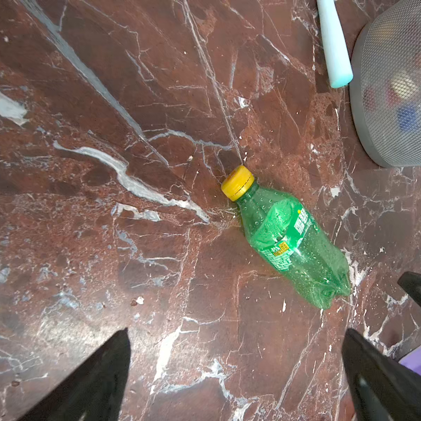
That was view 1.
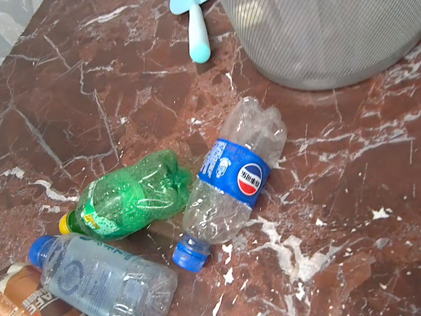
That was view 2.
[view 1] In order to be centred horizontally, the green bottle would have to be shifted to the left.
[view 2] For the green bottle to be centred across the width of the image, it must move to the right.
